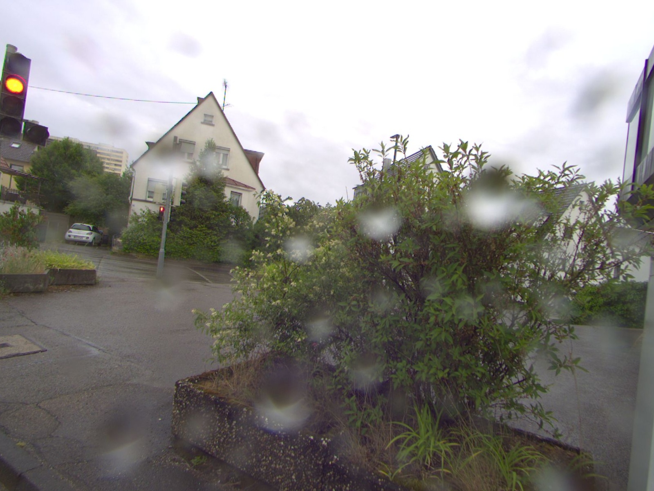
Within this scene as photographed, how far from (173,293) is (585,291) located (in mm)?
8660

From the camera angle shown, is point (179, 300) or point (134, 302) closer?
point (134, 302)

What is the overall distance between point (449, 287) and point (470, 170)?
67 centimetres

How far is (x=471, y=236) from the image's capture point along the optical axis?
6.55 ft

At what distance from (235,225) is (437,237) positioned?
2665cm

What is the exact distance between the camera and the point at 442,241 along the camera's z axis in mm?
2135

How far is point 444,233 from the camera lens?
2.14 meters

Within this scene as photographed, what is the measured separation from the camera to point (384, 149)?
8.28ft

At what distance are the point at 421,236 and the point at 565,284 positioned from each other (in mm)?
1049

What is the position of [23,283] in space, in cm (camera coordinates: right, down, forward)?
(-512, 62, 690)

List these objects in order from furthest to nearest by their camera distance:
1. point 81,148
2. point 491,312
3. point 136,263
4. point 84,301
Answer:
point 81,148 > point 136,263 > point 84,301 > point 491,312

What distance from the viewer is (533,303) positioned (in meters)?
2.27

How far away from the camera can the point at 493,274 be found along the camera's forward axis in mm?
2078

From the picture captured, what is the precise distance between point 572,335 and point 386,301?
1.04 metres

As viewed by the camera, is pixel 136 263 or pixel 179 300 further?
pixel 136 263

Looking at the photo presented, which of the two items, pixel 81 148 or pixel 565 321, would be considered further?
pixel 81 148

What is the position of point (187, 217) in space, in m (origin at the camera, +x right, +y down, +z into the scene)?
(-8.50, -1.60, 24.79)

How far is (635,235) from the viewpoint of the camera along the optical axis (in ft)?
6.79

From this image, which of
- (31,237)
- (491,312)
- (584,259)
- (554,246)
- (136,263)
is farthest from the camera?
(136,263)

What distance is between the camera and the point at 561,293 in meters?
2.19

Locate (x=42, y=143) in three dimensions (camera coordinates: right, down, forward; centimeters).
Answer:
(-394, -136, 571)

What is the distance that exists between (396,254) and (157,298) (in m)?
7.28

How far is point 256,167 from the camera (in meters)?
29.3
